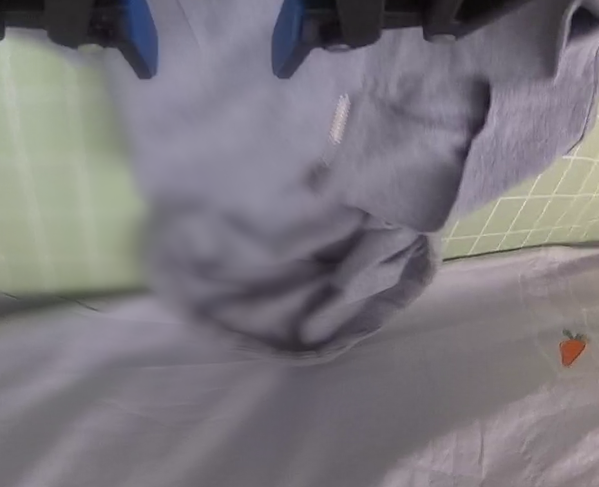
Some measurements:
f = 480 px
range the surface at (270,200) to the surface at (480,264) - 10.3 inches
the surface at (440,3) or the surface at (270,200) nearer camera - the surface at (440,3)
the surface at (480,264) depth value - 18.7 inches
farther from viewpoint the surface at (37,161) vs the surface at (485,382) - the surface at (485,382)
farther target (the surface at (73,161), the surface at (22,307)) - the surface at (22,307)
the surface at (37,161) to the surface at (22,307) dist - 6.1 inches
